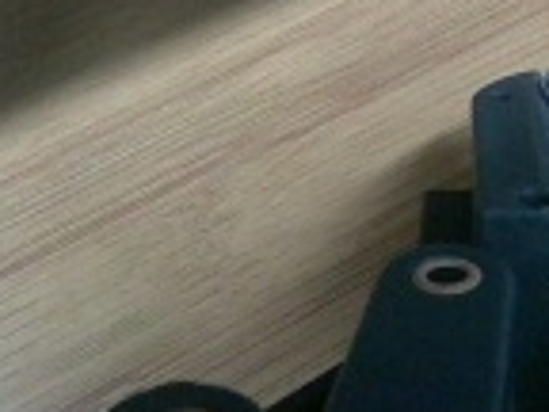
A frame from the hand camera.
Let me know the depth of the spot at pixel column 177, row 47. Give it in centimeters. about 14.1 cm
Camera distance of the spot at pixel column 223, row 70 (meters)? about 0.136 m
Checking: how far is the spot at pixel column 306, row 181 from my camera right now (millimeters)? about 122 mm
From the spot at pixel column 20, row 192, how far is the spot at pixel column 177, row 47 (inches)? about 1.3 in
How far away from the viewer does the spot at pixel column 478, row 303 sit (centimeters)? about 6.6 cm
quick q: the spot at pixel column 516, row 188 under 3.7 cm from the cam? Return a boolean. false
